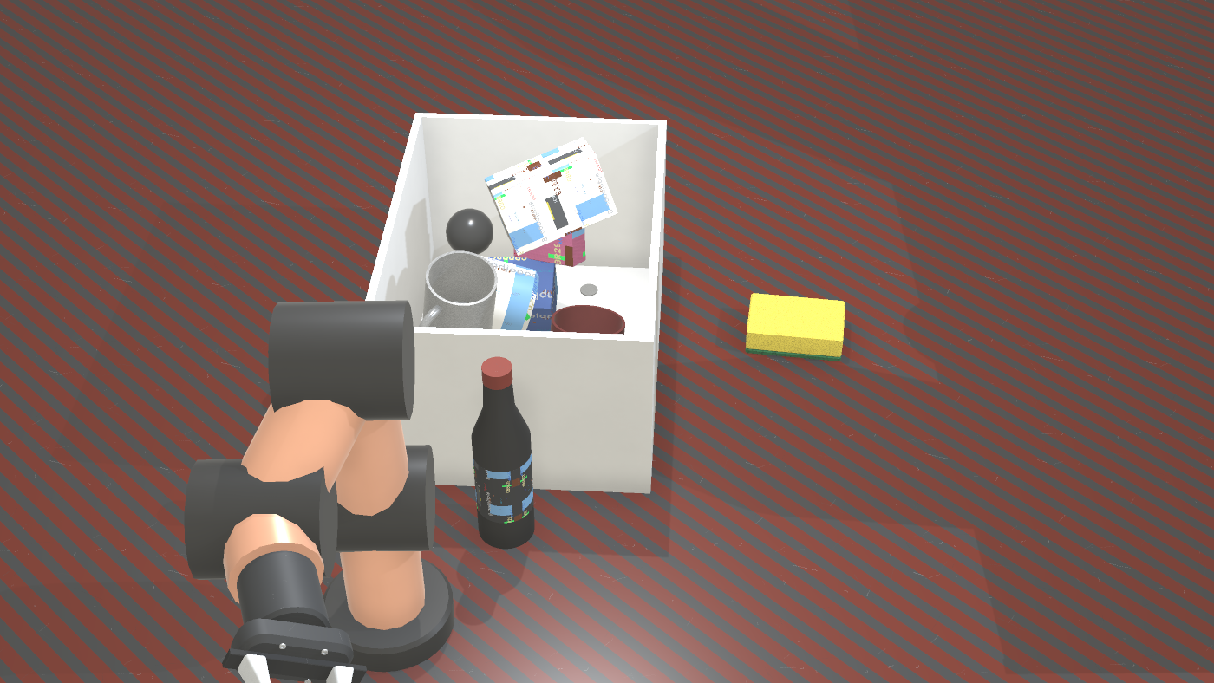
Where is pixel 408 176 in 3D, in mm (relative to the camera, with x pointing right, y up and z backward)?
(-227, 189, -1899)

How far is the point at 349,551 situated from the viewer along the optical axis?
1.551m

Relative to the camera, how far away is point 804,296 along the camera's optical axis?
206.4cm

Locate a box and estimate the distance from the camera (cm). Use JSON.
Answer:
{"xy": [551, 196], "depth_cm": 183.8}

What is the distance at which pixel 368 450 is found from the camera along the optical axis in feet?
4.686

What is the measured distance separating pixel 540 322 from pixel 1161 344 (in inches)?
29.36

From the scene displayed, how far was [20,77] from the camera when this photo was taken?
8.050 feet

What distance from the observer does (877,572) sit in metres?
1.724

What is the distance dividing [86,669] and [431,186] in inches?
28.32

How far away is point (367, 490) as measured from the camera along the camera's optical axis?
1474 millimetres

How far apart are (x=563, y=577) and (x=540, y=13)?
3.793ft

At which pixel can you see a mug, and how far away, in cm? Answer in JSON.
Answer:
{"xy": [460, 287], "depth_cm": 183.0}

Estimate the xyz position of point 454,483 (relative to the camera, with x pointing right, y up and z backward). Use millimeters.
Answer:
(-167, -155, -1817)

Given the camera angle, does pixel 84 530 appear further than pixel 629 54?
No

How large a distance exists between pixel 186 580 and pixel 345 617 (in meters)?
0.197

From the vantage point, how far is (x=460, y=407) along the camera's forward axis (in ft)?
5.715

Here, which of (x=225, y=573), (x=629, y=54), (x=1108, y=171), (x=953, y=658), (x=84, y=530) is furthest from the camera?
(x=629, y=54)

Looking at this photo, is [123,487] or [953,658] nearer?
[953,658]

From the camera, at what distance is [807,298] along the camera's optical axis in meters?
2.006
